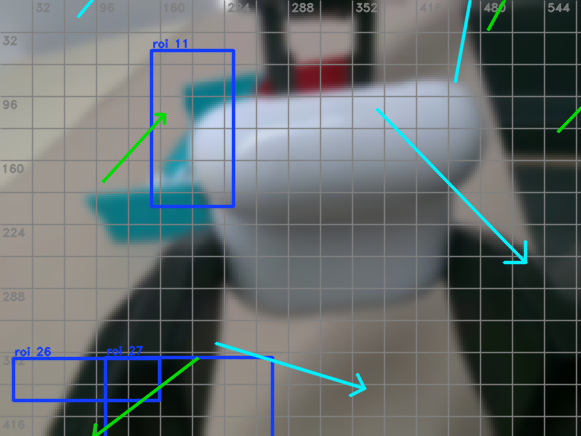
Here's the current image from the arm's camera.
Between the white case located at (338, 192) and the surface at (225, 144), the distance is 0.020 m.
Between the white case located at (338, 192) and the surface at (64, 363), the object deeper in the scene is the surface at (64, 363).
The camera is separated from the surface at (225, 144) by 0.071 m.
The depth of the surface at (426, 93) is 0.073 m.
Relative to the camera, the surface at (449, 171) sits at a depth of 0.072 m.
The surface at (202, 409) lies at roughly 0.074 m from the camera.
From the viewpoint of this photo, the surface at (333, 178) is 0.071 m away.
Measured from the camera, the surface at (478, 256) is 0.081 m away.
